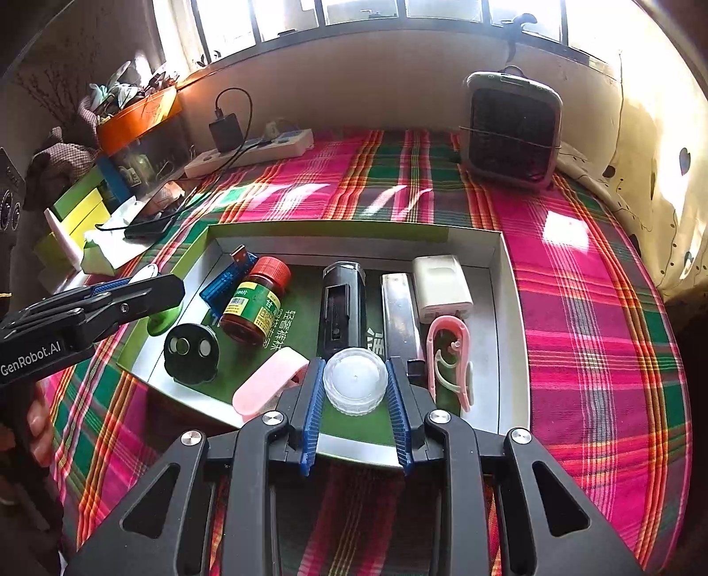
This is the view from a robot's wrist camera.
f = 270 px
[INFO] camera depth of the spot at pixel (544, 145): 201 mm.
[INFO] camera range to the silver bar at (398, 310): 163 mm.
[INFO] lens-to-box at (336, 228) distance: 193 mm.
[INFO] the red-capped bottle at (259, 301) camera distance: 160 mm.
[INFO] more distant of the pink case at (265, 383) / the plaid cloth at (575, 310): The plaid cloth.
[INFO] nearer to lens (the small heater at (510, 129) / the white charger at (440, 283)): The white charger.
